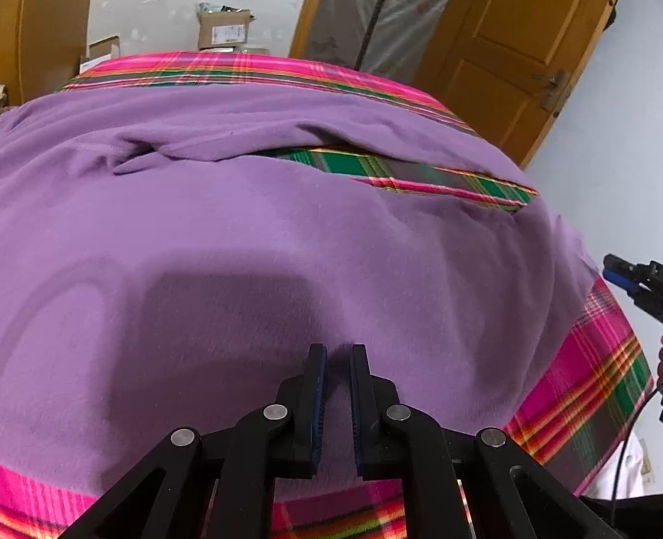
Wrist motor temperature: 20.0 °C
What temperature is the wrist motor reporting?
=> 20.0 °C
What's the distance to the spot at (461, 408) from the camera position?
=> Looks like 13 centimeters.
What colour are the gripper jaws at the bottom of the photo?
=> Black
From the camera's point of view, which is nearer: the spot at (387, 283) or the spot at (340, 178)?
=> The nearer one is the spot at (387, 283).
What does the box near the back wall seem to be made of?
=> Cardboard
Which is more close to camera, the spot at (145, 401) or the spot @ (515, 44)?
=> The spot at (145, 401) is nearer the lens.
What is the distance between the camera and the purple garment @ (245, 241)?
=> Depth: 15 centimeters.
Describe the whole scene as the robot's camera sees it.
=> A rumpled purple cloth lies over a bright plaid cloth with pink, green and yellow stripes, and two dark gripper jaws reach in from the bottom. Behind are a brown panelled wooden door, pale walls and a cardboard box. Part of another dark device with a blue section shows at the right edge.
